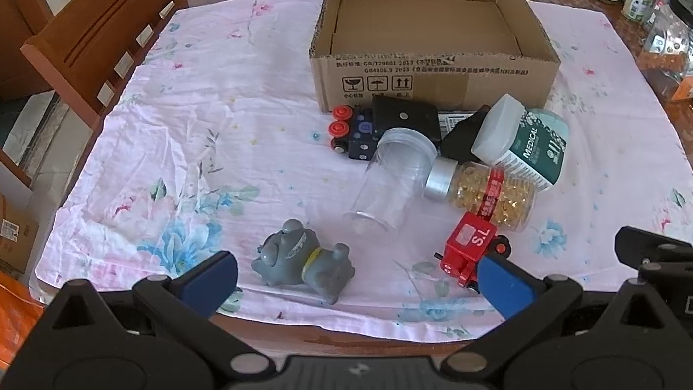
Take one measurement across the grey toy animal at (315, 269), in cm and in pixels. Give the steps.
Physical size ≈ 7.0 cm
Edges: (263, 243), (345, 284)
Size in pixels = √((345 - 263)² + (284 - 243)²) = 92 px
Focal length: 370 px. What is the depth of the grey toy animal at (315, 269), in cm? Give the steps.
Distance = focal length · physical size / size in pixels = 370 · 7.0 / 92 = 28.2 cm
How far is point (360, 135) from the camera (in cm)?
34.1
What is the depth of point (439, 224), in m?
0.313
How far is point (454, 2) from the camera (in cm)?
50.7
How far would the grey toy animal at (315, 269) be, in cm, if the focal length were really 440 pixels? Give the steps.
Distance = focal length · physical size / size in pixels = 440 · 7.0 / 92 = 33.5 cm
